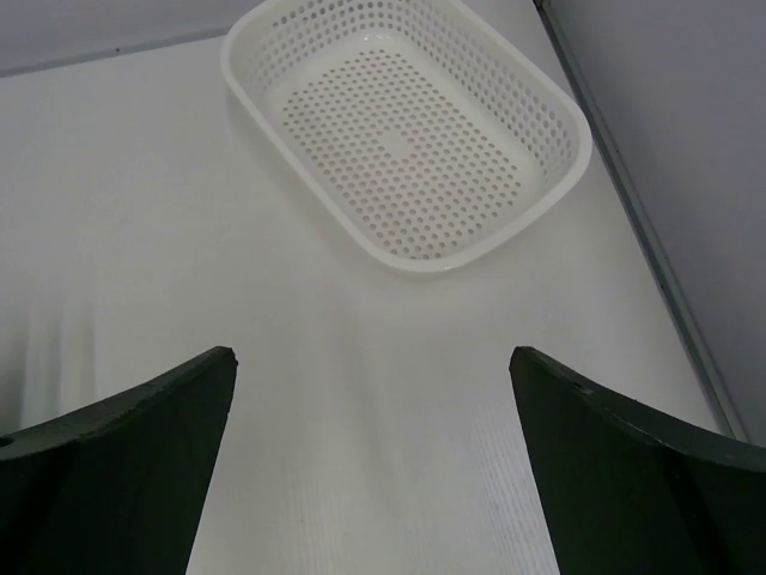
Seen from the wrist camera, the white perforated plastic basket at [407, 132] is offset from the fingertips by 32 mm to the right.
The fingertips would draw even with the white perforated plastic basket at [407, 132] after a forward move of 387 mm.
